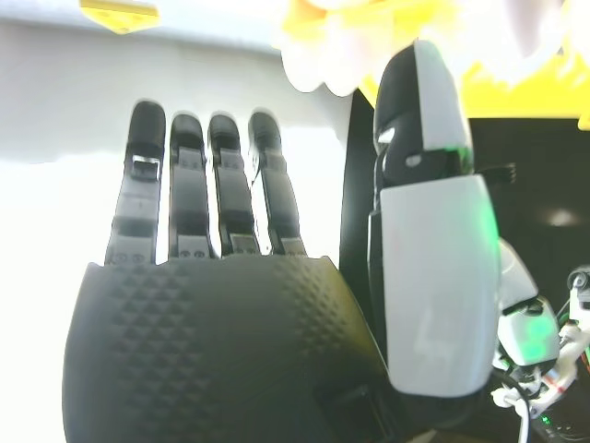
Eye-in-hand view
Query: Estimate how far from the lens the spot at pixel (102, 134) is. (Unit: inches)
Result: 11.9 inches.
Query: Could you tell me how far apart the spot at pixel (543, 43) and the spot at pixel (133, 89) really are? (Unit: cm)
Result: 35.0 centimeters.
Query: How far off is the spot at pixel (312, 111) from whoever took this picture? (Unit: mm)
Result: 440 millimeters.
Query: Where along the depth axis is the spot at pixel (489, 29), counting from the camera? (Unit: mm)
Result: 139 millimeters.
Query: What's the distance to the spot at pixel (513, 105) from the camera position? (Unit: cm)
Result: 24.4 centimeters.
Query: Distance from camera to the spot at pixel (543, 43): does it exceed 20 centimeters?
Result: No.
